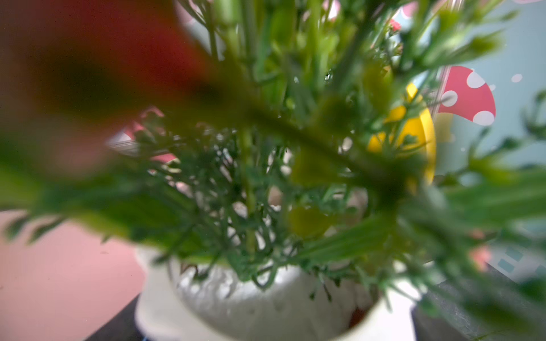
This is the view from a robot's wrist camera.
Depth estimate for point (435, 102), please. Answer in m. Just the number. 0.662
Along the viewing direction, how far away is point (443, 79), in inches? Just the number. 24.7
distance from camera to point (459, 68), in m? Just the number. 0.582
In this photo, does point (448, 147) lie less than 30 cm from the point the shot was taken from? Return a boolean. False
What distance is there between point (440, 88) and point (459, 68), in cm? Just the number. 7.3
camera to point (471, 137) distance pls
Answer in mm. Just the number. 592
